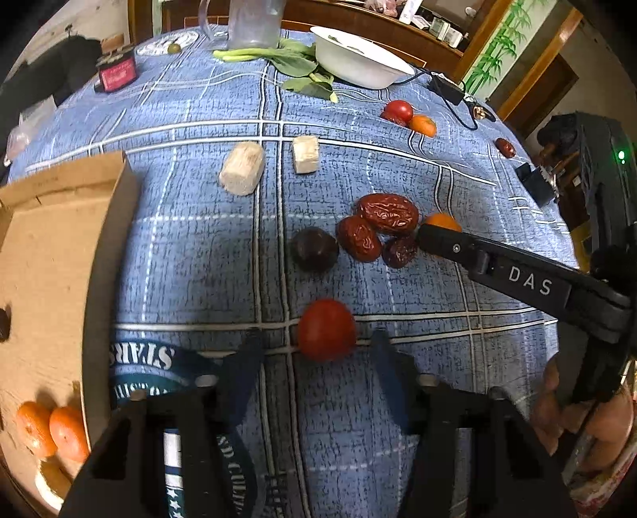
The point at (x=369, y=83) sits 9.4 in from the camera.
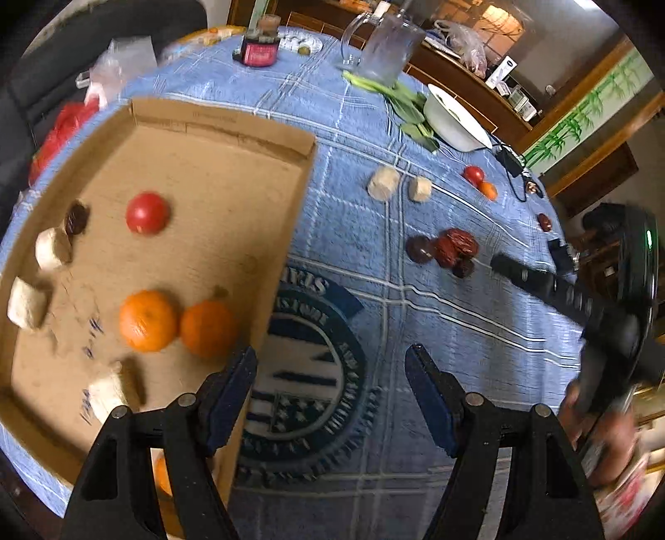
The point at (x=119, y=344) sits 4.6 in from the camera.
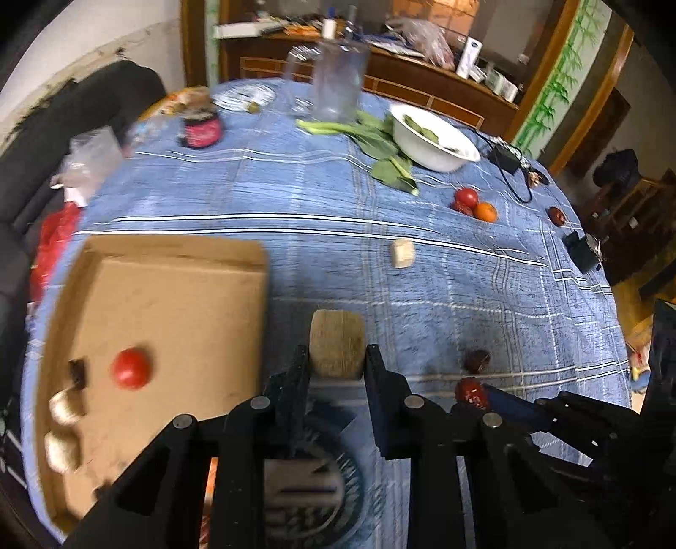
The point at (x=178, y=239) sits 7.2 in from the camera.
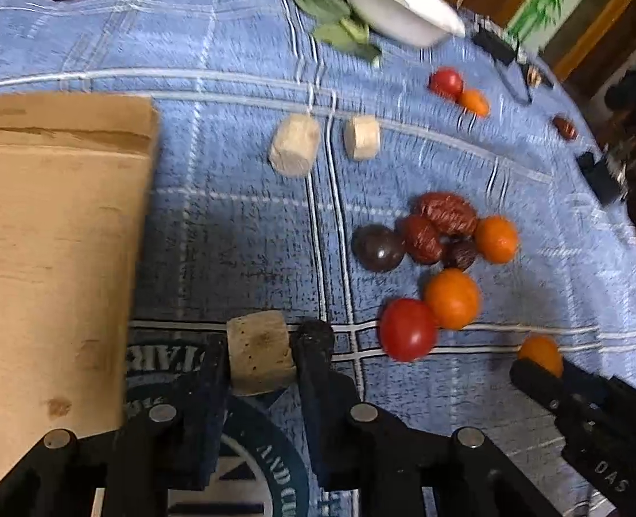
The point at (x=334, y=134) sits 8.8 in from the camera.
